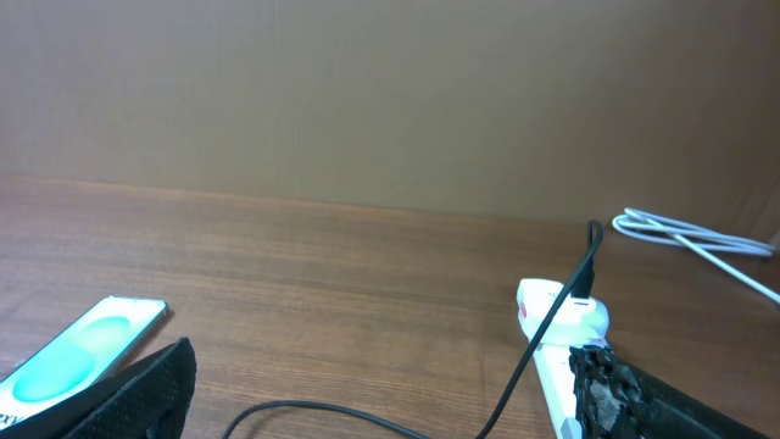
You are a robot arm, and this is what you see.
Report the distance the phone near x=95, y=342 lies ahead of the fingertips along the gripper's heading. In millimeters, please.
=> approx. 188 millimeters
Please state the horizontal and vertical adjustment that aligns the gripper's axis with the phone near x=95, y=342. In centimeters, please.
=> 25.1 centimeters to the left / 16.5 centimeters down
